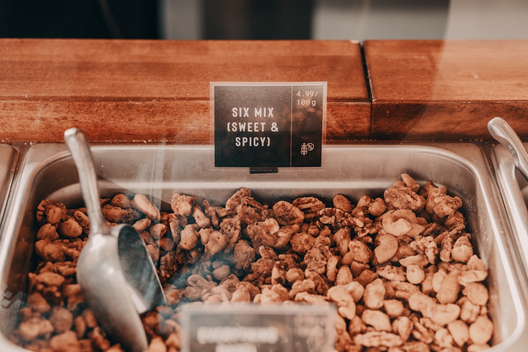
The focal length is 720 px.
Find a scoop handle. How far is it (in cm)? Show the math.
Position in the image: (86, 177)
Edges: (74, 127), (101, 232)
Apparent size = sqrt((101 - 74)**2 + (232 - 127)**2) = 108 px
True size ~ 7.1 cm
Distance from the camera = focal length * true size / apparent size = 720 * 7.1 / 108 = 47.3 cm
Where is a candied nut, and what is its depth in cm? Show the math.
Position in the image: (378, 339)
Edges: (354, 339), (403, 341)
Apparent size = sqrt((403 - 354)**2 + (341 - 339)**2) = 49 px
True size ~ 3.3 cm
Distance from the camera = focal length * true size / apparent size = 720 * 3.3 / 49 = 48.5 cm
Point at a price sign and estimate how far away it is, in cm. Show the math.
Position in the image: (269, 123)
Edges: (213, 125), (324, 122)
Apparent size = sqrt((324 - 213)**2 + (125 - 122)**2) = 111 px
True size ~ 8.2 cm
Distance from the camera = focal length * true size / apparent size = 720 * 8.2 / 111 = 53.2 cm
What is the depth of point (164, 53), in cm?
64.7
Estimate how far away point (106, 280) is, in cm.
48.2
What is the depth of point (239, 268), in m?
0.540
